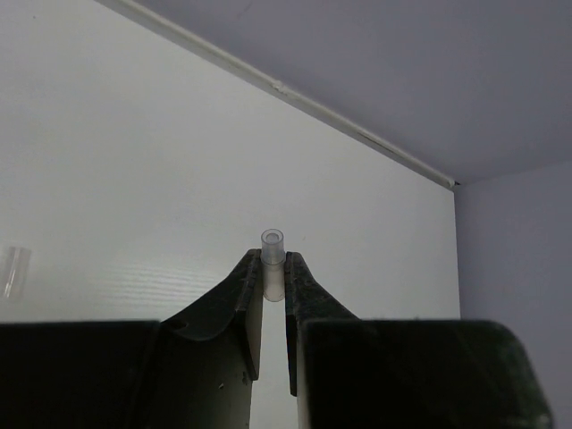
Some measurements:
What is the distance between the camera and the point at column 449, row 199? (in inches) Roughly is fine. Return JSON. -> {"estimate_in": 31}
Give the 3D distance separating the point at column 392, row 269 and the point at column 36, row 20. (in inches) Roughly is fine. Return JSON. -> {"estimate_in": 23}
Camera-to-point at column 442, row 228 range? (in inches) Roughly is fine. Return JSON. -> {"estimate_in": 29}
What is the distance between the camera and the point at column 36, row 20? (in inches) Roughly is fine. Return JSON. -> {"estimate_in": 13}
Along the viewing direction, how far away is the point at column 535, row 225? (in inches) Roughly is fine. Return JSON. -> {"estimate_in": 28}
What's the camera's distance to the point at column 392, row 269? (in inches) Roughly is fine. Return JSON. -> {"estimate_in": 24}
